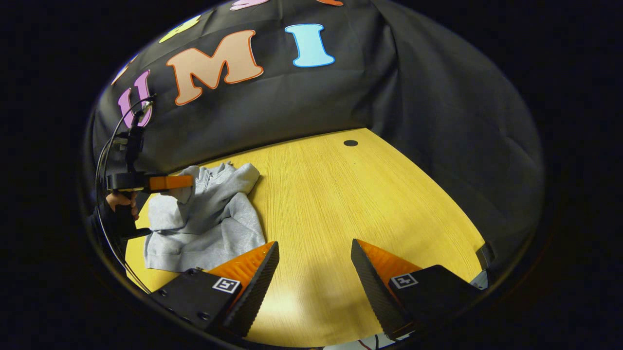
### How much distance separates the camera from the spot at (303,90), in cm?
51.1

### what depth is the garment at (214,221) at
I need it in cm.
29.9

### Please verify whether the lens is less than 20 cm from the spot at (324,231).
no

